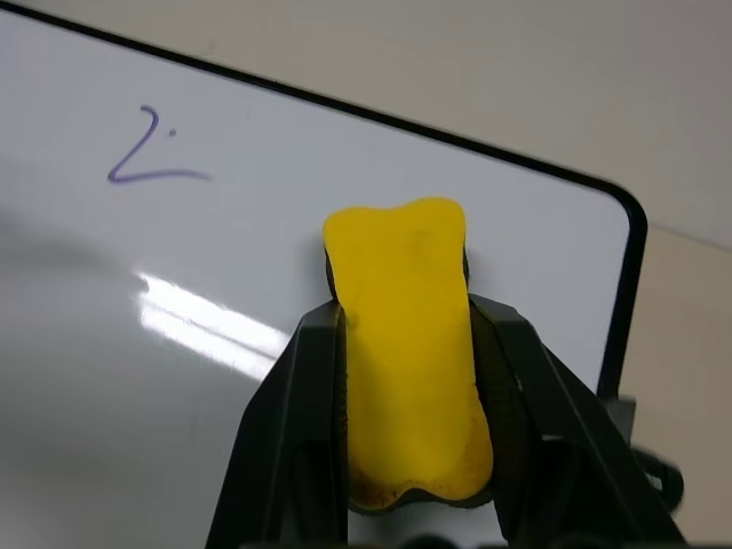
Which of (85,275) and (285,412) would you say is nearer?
(285,412)

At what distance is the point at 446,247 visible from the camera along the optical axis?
105 mm

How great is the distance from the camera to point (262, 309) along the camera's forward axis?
126 mm

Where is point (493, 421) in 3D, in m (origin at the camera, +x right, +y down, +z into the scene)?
(0.024, 0.026, 0.079)

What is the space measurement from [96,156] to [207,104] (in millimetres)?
40

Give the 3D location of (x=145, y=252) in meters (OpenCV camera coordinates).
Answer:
(-0.064, -0.006, 0.134)

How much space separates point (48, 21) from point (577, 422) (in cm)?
21.8

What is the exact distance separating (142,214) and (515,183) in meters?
0.116

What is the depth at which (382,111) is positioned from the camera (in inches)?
6.18

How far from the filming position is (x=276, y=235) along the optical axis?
135 mm

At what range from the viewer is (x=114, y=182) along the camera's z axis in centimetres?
14.3

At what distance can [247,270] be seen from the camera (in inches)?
5.14

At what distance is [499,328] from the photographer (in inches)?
3.25

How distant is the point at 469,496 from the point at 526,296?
0.063 meters

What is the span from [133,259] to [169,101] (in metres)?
0.060

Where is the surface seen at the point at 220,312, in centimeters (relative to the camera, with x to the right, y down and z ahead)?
(-3.9, 1.1, 12.6)

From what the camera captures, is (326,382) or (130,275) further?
(130,275)

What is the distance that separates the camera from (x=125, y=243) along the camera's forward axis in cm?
13.5

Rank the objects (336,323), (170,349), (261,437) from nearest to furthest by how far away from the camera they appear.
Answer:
(261,437) → (336,323) → (170,349)

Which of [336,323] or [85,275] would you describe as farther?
[85,275]

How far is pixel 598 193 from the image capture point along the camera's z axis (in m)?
0.140

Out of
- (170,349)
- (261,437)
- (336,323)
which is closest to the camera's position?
(261,437)
